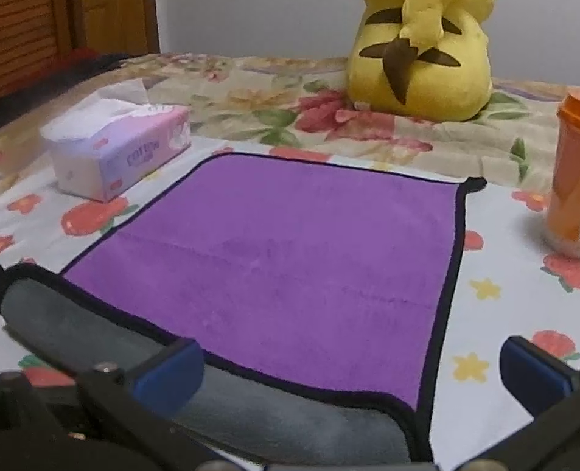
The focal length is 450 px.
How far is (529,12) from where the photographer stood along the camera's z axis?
129.4cm

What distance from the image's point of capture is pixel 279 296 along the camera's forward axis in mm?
316

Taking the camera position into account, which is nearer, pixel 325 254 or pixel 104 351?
pixel 104 351

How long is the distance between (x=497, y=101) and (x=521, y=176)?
0.307 metres

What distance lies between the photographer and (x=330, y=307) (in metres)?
0.304

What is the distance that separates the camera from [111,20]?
163.5 cm

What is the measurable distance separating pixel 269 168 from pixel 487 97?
44.0 centimetres

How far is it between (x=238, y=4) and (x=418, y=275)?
1.745 metres

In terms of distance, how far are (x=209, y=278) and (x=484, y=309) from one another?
0.664ft

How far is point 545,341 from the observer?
26.1 centimetres

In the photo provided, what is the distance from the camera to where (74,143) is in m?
0.442

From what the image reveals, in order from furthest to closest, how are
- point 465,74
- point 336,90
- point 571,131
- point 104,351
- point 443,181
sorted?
point 336,90 → point 465,74 → point 443,181 → point 571,131 → point 104,351

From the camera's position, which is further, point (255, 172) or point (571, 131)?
point (255, 172)

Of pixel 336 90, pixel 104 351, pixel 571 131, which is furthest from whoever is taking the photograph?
pixel 336 90

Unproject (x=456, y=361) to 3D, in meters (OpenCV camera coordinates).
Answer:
(0.102, 0.079, 0.258)

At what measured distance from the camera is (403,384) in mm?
243

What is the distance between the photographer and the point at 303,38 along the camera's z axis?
1.697 meters

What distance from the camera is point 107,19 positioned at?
1618 mm

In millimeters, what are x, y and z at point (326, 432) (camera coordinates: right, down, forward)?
(16, 96, 205)

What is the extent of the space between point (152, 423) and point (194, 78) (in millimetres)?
927

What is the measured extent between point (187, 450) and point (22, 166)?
0.659 meters

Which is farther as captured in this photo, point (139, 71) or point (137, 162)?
point (139, 71)

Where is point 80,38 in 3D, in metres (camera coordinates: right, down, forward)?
(-0.519, -0.464, 0.925)
